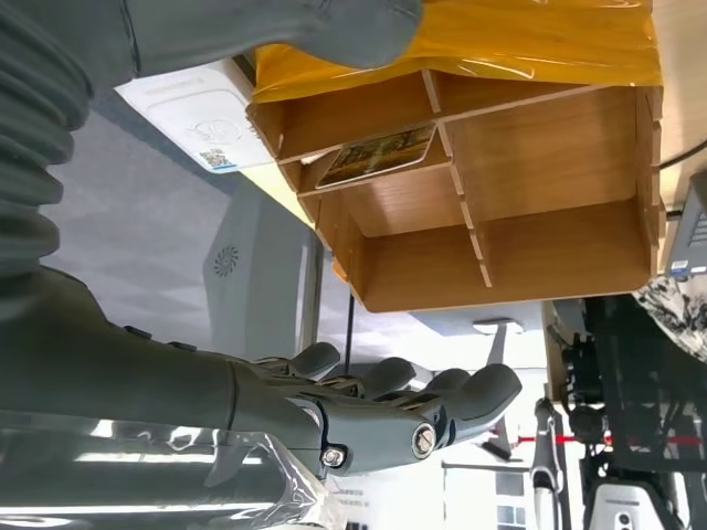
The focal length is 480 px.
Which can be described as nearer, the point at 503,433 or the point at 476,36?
the point at 476,36

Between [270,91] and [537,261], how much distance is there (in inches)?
7.87

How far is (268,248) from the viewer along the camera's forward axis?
146.1 cm

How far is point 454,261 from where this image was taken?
34.4 centimetres

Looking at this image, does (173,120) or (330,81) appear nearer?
(330,81)

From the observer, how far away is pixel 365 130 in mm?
260

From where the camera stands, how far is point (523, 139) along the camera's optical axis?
0.290 metres

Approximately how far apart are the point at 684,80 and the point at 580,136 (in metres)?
0.108

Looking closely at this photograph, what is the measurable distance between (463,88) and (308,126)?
3.65 inches

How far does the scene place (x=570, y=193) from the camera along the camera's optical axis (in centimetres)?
31.2

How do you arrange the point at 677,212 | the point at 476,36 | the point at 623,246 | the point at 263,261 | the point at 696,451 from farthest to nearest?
1. the point at 263,261
2. the point at 696,451
3. the point at 677,212
4. the point at 623,246
5. the point at 476,36

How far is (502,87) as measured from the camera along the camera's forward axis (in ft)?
0.755

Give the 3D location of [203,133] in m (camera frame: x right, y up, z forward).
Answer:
(-0.109, 0.096, 0.353)

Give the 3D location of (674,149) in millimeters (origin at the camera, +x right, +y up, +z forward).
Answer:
(264, 95, 379)

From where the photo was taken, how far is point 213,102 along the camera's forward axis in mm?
320

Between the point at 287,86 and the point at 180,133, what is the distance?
130mm

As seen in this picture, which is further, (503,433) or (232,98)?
(503,433)

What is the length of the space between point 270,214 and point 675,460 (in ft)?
4.185

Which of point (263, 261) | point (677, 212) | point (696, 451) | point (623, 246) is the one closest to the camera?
point (623, 246)

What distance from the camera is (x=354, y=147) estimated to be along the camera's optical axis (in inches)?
10.34

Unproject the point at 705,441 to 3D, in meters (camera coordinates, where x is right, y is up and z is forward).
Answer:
(0.847, -0.425, 1.093)

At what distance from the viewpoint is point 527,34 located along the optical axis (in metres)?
0.217

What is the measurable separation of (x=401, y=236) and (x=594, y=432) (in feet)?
5.867
